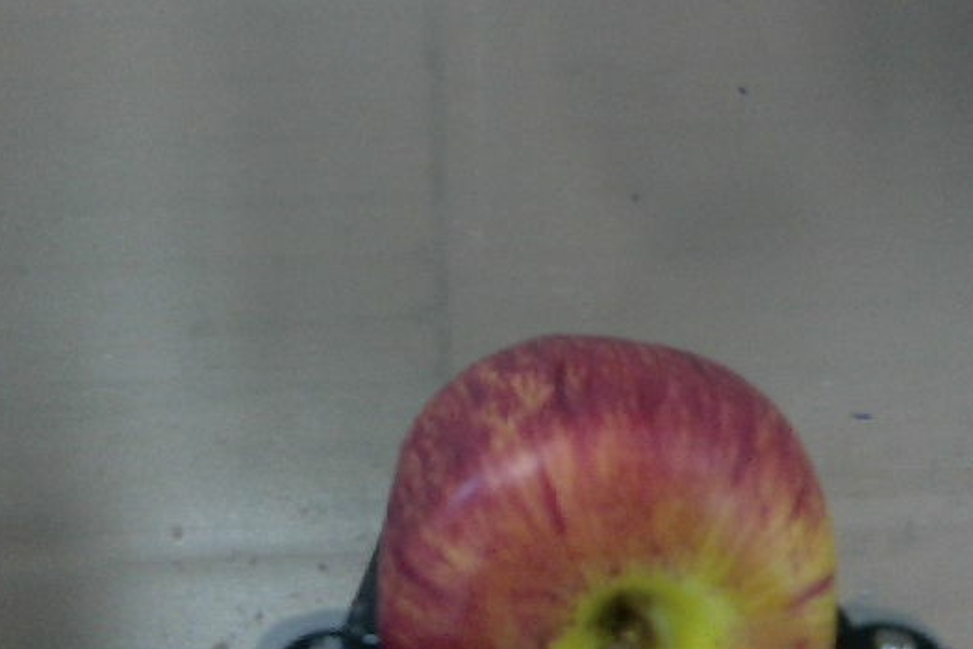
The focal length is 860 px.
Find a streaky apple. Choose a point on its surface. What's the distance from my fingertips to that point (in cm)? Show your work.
Where the fingertips would meet: at (577, 566), depth ~ 16.0 cm
Streaky apple: at (608, 518), depth ~ 11.0 cm
Forward = object depth - fingertip depth = 11.0 - 16.0 = -5.0 cm
Right of the fingertips ~ 0.1 cm
Down from the fingertips ~ -2.5 cm
Straight-line distance = sqrt(forward**2 + right**2 + down**2) = sqrt((-5.0)**2 + 0.1**2 + (-2.5)**2) = 5.6 cm
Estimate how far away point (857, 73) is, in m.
0.271
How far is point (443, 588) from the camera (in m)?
0.111
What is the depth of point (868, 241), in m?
0.273
